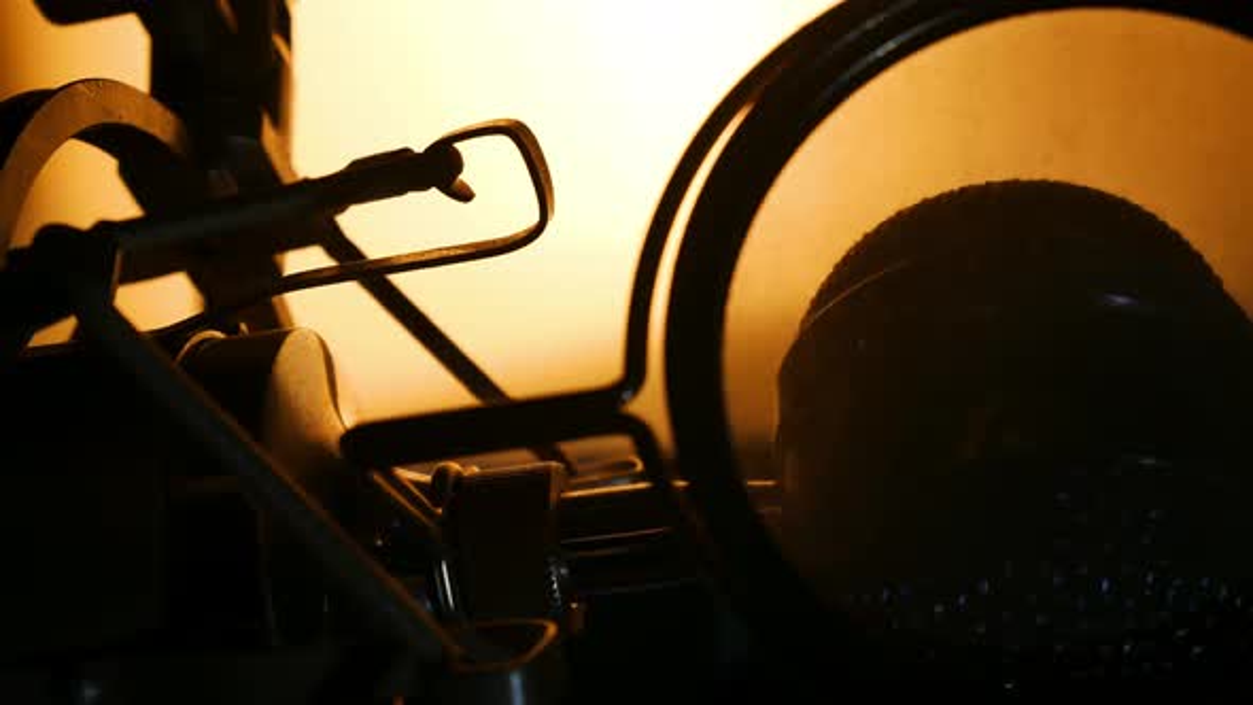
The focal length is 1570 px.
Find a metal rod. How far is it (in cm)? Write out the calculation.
Position in the image: (268, 480)
Opposite edges: (69, 285), (464, 655)
Apparent size = √((464 − 69)² + (655 − 285)²) = 541 px
True size ≈ 7.5 cm
Distance = focal length × true size / apparent size = 1570 × 7.5 / 541 = 21.8 cm
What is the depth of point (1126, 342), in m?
0.242
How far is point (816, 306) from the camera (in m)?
0.260
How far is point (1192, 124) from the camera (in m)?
0.258
